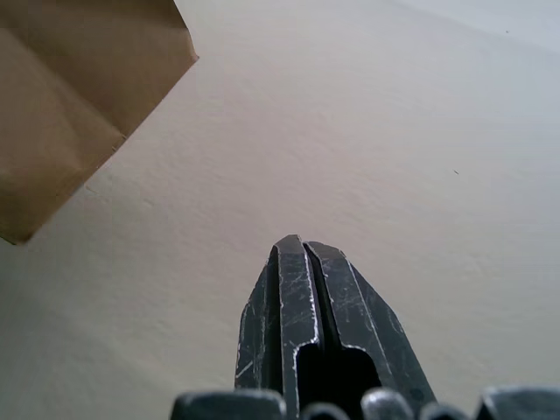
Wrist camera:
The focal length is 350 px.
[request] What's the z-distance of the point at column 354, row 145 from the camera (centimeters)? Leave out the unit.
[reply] 17.2
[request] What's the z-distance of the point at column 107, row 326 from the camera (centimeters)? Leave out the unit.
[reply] 13.1
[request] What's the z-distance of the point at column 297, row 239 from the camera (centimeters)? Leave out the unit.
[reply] 8.6
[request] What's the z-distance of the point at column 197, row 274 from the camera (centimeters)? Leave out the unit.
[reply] 14.0
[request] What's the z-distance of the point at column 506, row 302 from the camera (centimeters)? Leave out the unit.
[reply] 13.6
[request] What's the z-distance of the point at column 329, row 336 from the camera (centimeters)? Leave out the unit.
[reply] 6.1
